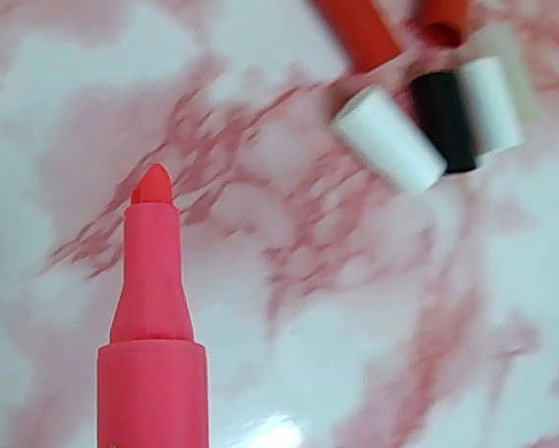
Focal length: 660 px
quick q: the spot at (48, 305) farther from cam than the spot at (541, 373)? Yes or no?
no
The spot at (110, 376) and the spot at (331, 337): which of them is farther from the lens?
spot at (331, 337)
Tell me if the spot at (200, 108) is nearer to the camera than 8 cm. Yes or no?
no
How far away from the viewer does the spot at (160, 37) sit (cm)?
16.6
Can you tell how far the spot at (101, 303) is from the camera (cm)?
14.6
